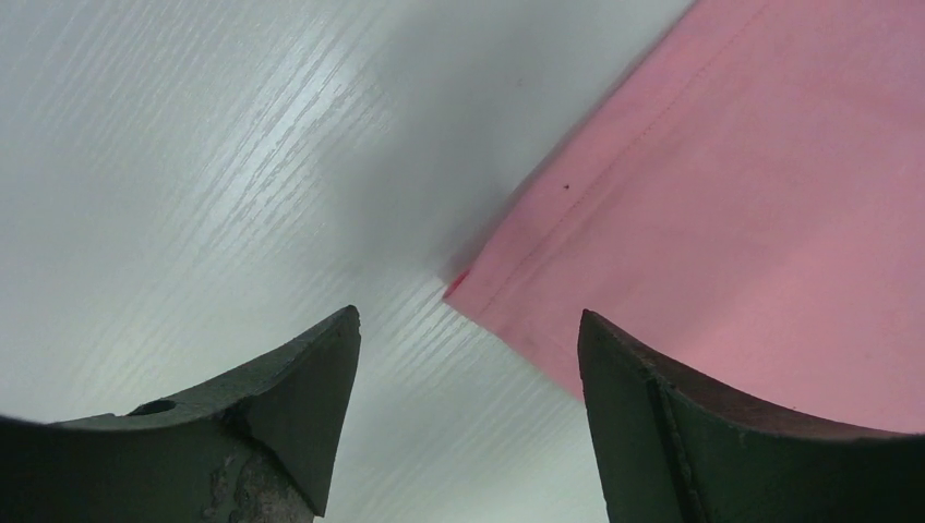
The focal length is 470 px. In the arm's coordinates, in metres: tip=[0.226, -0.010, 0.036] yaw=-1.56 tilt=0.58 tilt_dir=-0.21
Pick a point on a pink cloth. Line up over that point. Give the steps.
Pink cloth: pixel (718, 220)
Where the gripper would land: (456, 288)
Offset right in the picture ≈ 0.101 m
Offset up in the picture ≈ 0.025 m
Picture right, in the arm's axes = (cos(yaw), sin(yaw)) = (cos(-1.56), sin(-1.56)) = (0.011, -1.000)
Picture up, in the arm's axes = (-sin(yaw), cos(yaw)) = (1.000, 0.011)
Move = offset right × picture right + offset up × picture up = 0.101 × (0.011, -1.000) + 0.025 × (1.000, 0.011) = (0.026, -0.101) m
New position = tip + move = (0.226, -0.010) + (0.026, -0.101) = (0.252, -0.111) m
Distance to move = √(0.026² + (-0.101)²) = 0.104 m
Lined up before the move (within 0.02 m)? 0.104 ≥ 0.02, so no
